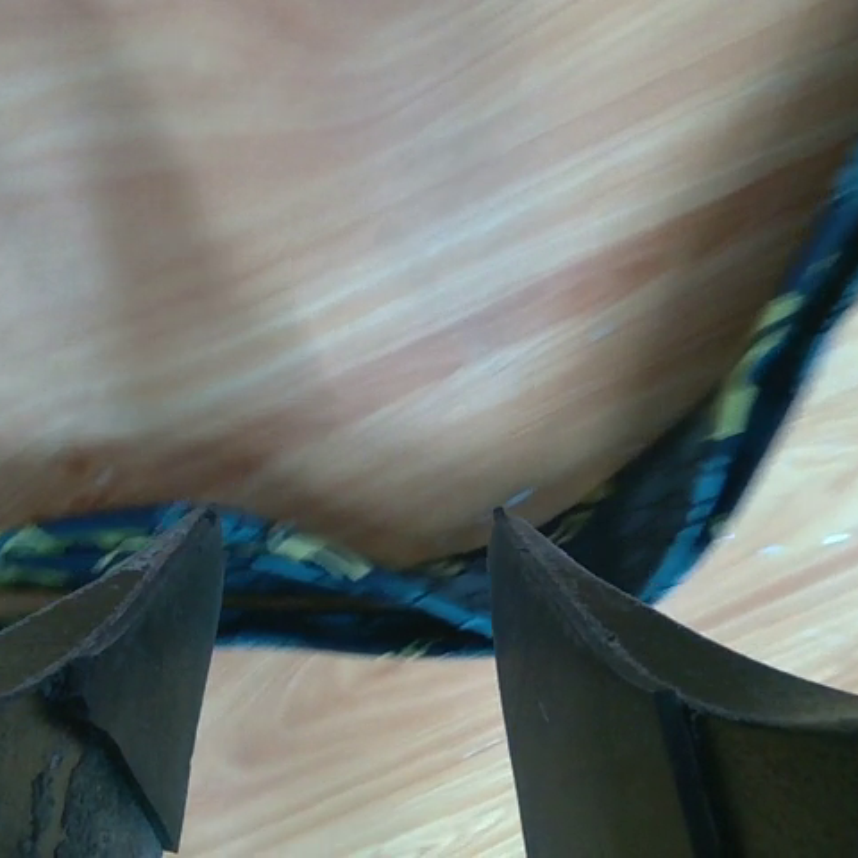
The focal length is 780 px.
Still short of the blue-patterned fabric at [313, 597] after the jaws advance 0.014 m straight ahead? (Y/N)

Y

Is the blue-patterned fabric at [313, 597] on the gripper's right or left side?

left

